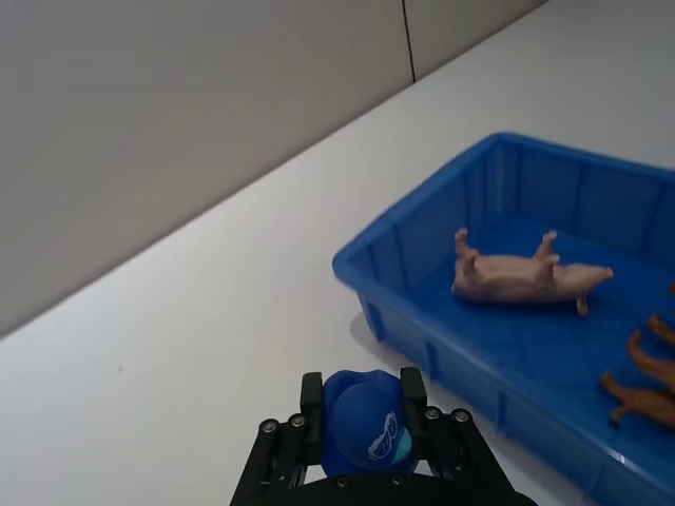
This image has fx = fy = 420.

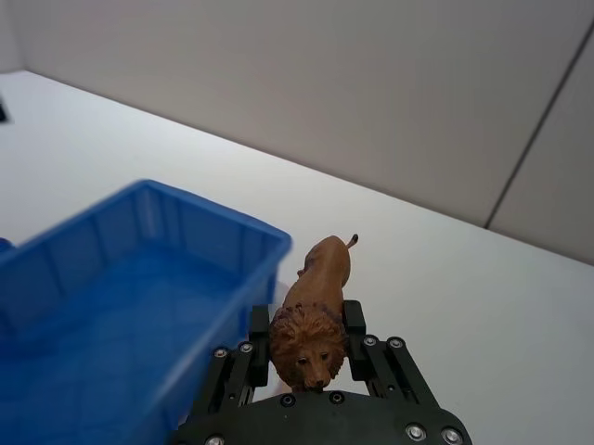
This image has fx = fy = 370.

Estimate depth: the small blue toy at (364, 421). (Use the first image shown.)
around 14.6 centimetres
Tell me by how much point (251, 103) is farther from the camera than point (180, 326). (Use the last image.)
around 27.2 centimetres
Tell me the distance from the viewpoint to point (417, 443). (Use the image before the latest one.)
around 14.6 centimetres
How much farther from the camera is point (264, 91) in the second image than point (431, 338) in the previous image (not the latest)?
37.2 centimetres
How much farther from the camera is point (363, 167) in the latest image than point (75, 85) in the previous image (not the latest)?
19.7 centimetres
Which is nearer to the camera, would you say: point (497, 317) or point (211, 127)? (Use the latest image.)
point (497, 317)
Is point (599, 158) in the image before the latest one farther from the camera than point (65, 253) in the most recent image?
nope
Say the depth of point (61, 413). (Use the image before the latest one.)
around 30.6 centimetres
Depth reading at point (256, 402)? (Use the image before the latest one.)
around 27.4 centimetres
